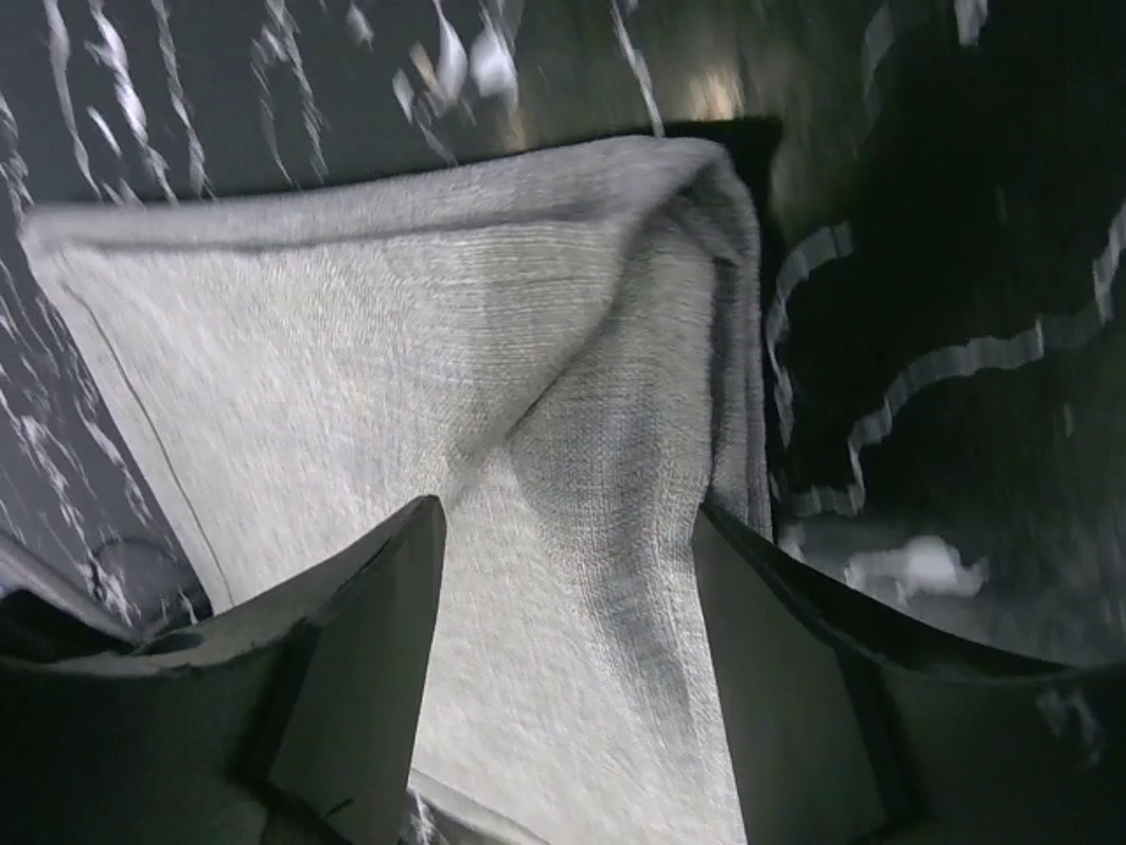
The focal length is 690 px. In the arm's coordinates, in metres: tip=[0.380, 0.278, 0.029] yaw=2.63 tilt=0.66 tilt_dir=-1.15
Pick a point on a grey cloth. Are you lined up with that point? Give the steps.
Grey cloth: pixel (518, 338)
Going straight down, the gripper lands at: (588, 495)
Offset right in the picture ≈ -0.017 m
Offset up in the picture ≈ 0.035 m
Picture right, in the arm's axes = (cos(yaw), sin(yaw)) = (cos(2.63), sin(2.63)) = (-0.872, 0.490)
Picture up, in the arm's axes = (-sin(yaw), cos(yaw)) = (-0.490, -0.872)
Move = offset right * picture right + offset up * picture up = -0.017 * (-0.872, 0.490) + 0.035 * (-0.490, -0.872) = (-0.002, -0.039) m
New position = tip + move = (0.380, 0.278) + (-0.002, -0.039) = (0.378, 0.239) m
Distance to move = sqrt((-0.002)^2 + (-0.039)^2) = 0.039 m
Lined up (within 0.02 m)? 0.039 >= 0.02, so no
